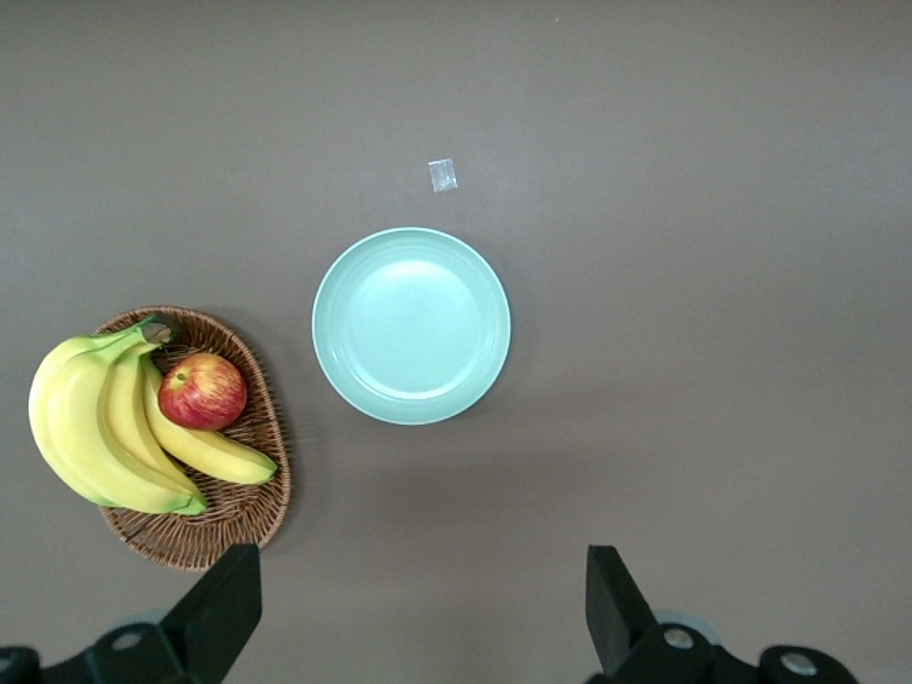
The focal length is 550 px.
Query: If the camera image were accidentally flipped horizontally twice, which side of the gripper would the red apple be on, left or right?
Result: Left
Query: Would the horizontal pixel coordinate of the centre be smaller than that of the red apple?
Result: No
